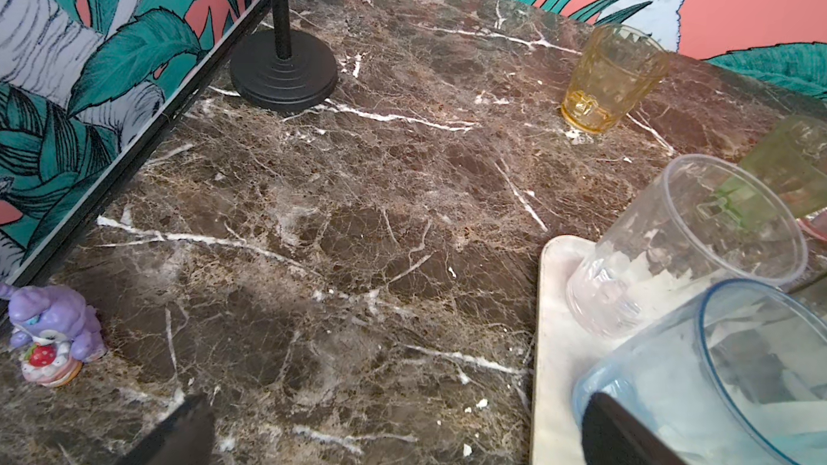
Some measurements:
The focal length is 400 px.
the purple figurine @ <48, 330> distance from fingertips: 0.241 meters
